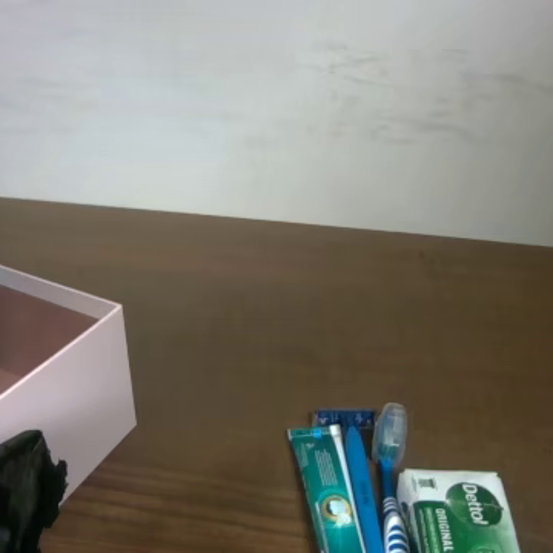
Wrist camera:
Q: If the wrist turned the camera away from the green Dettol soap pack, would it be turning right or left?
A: Left
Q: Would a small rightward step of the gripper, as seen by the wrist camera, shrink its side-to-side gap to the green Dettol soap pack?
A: Yes
